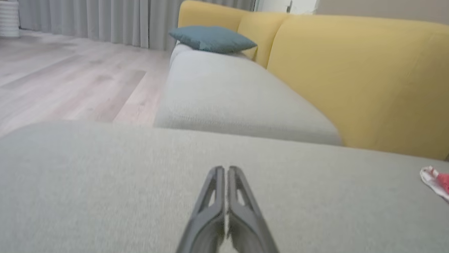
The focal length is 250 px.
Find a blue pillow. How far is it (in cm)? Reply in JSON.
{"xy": [219, 40], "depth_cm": 164.2}
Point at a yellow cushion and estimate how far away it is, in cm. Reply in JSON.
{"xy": [393, 74], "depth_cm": 65.2}
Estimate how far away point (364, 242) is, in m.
0.280
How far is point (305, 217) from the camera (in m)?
0.300
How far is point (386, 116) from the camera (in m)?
0.680
